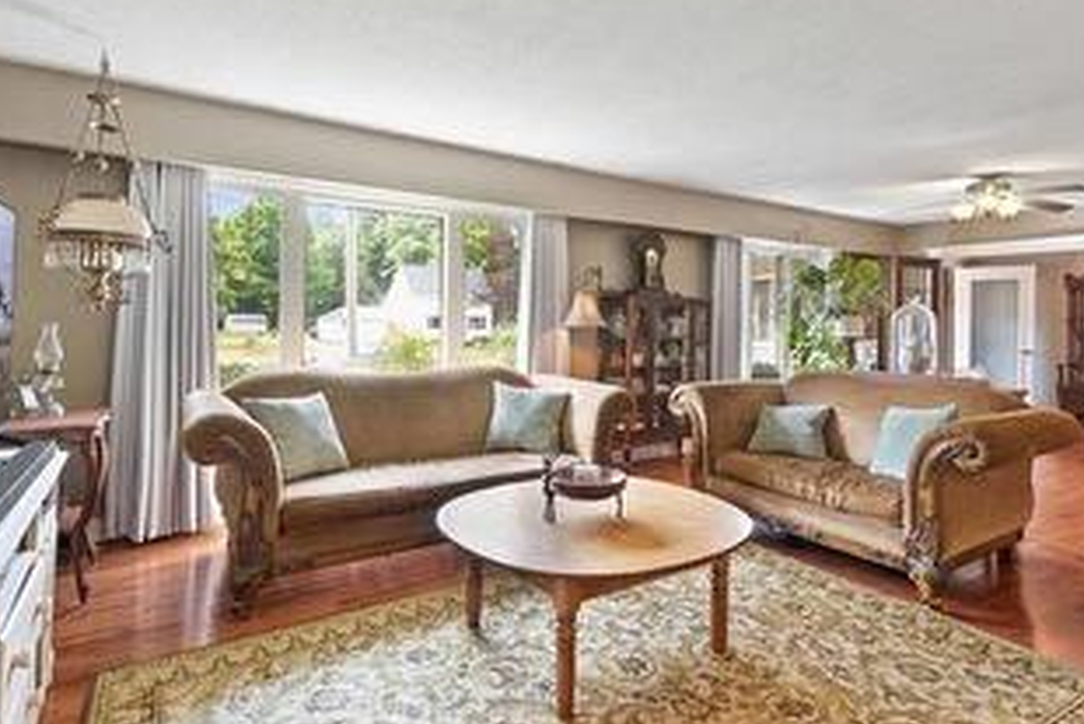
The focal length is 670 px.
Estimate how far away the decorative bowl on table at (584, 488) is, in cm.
252.5
